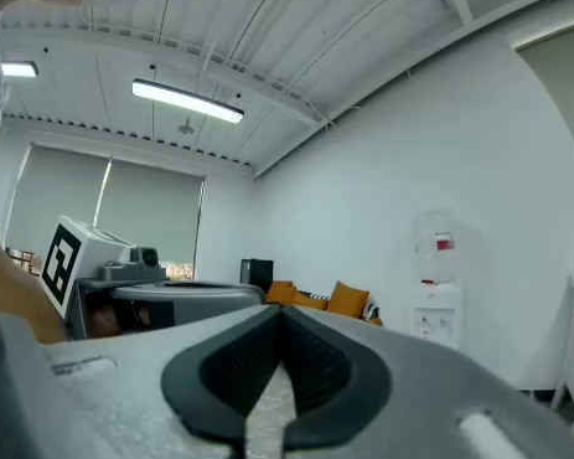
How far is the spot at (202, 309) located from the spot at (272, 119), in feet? ~9.2 ft.
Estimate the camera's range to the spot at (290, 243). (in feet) ~8.9 ft.
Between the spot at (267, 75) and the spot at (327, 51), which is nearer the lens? The spot at (327, 51).
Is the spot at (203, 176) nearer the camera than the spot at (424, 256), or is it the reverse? The spot at (424, 256).
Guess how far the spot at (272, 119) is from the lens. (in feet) ~7.8 ft.
